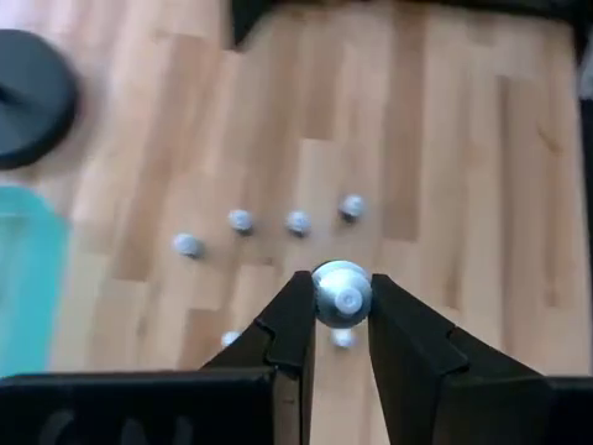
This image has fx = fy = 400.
The point at x=503, y=335 to the point at x=341, y=219, how far (centimetres)? Return JSON.

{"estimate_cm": 19.8}

Depth estimate for the point at x=571, y=213, please. Measure in centimetres. Return JSON.

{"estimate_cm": 41.5}

Range to the point at x=589, y=98 (centimetres)? Return JSON.

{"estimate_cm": 45.2}

Tell me the distance from the viewpoint to the point at x=547, y=174. Measure in centimetres. Return JSON.

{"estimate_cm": 42.7}

depth from camera for the point at x=255, y=239
Measure in centimetres. Return JSON.

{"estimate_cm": 40.9}

